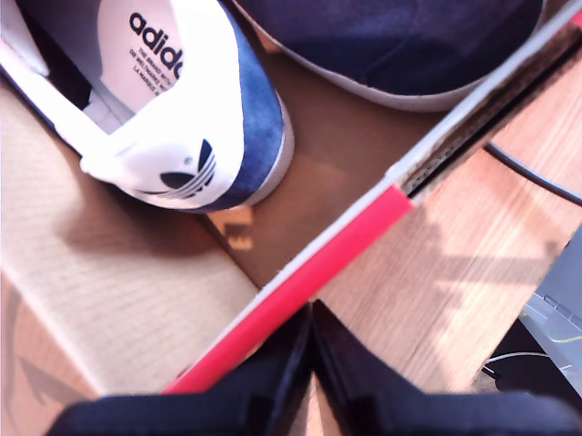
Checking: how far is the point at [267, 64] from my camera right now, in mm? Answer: Its depth is about 197 millimeters.
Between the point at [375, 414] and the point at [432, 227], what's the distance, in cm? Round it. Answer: ~14 centimeters
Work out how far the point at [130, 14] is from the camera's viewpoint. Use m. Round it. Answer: 0.18 meters, roughly.
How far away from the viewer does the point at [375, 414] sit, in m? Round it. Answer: It's 0.06 meters away.
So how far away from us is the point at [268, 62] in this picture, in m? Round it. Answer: 0.20 meters.
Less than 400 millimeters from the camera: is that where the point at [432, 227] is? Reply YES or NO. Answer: YES.
